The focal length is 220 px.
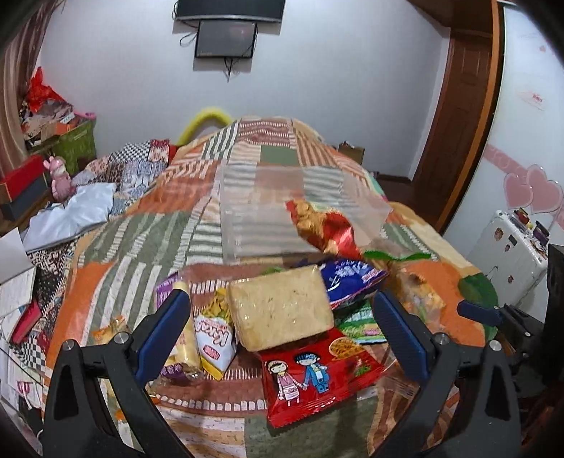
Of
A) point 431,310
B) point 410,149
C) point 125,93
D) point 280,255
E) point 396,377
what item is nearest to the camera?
point 396,377

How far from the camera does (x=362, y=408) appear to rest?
0.418ft

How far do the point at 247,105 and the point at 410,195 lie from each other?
1829 millimetres

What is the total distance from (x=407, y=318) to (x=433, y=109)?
2.567 metres

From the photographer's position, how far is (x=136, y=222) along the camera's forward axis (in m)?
0.324

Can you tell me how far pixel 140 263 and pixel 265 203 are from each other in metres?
0.260

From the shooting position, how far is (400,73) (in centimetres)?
143.6

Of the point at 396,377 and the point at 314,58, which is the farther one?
the point at 314,58

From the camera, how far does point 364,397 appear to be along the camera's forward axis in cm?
13.5

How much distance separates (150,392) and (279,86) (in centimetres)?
174.8

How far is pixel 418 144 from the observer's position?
1.992 m

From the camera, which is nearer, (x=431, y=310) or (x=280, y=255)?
(x=431, y=310)

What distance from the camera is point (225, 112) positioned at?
1.434 meters

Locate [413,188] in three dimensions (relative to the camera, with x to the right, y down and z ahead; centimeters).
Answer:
(149.8, -46.4, 218.5)

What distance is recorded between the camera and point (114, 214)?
56.6 cm

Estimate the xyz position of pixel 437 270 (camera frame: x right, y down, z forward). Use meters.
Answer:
(0.263, 0.070, 0.302)

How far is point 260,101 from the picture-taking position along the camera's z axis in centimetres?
144.7

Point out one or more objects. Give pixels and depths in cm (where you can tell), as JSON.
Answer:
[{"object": "wrapped sponge cake", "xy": [281, 309], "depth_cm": 15.8}, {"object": "purple-wrapped roll", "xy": [184, 342], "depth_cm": 16.2}, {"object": "clear plastic bin", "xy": [267, 212]}, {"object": "patchwork bedspread", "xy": [144, 240], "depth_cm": 28.2}, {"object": "pink toy", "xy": [59, 176]}, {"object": "wooden door", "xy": [458, 104]}]
